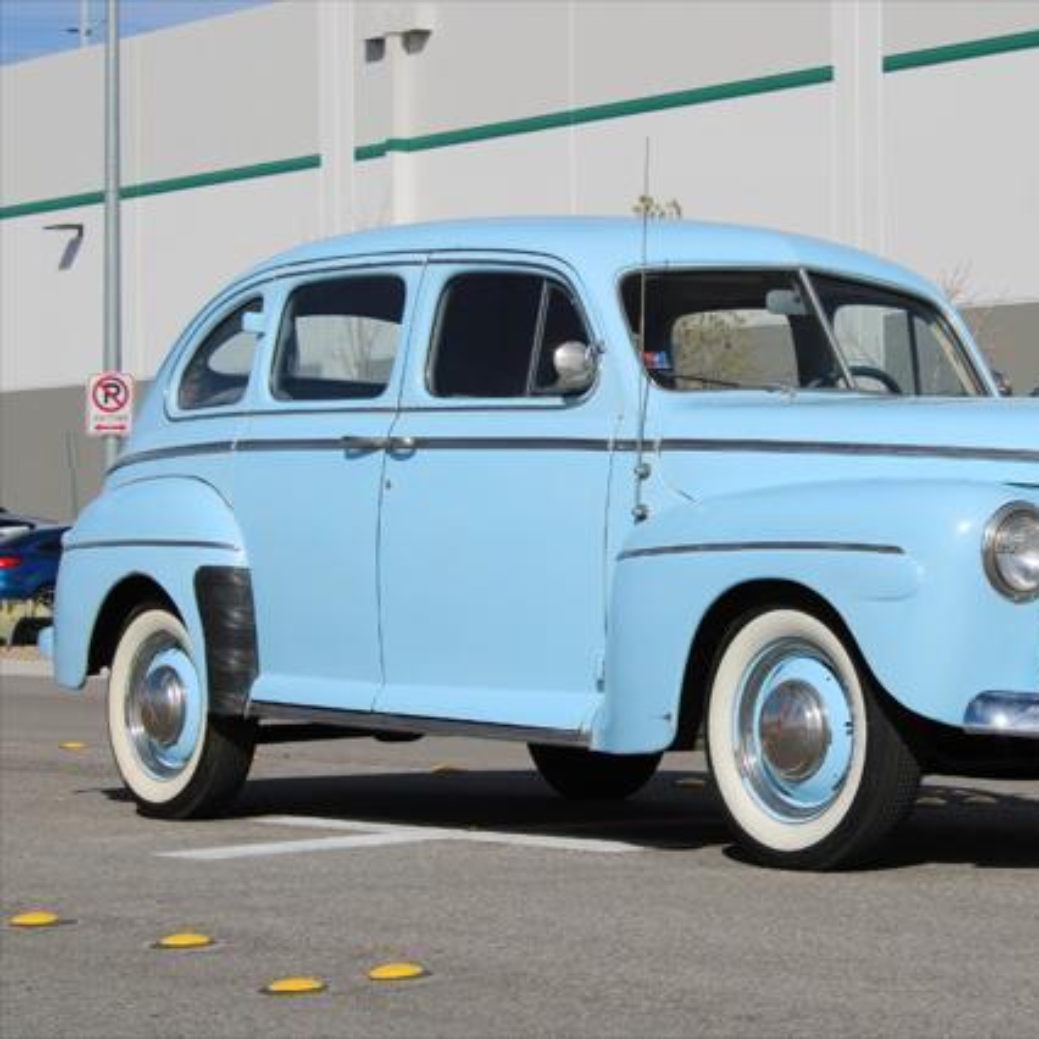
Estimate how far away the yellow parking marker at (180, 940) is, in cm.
758.2
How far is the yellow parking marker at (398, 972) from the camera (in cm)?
705.1
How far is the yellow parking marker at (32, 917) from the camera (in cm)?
808.6
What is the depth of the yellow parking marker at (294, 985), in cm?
688.7
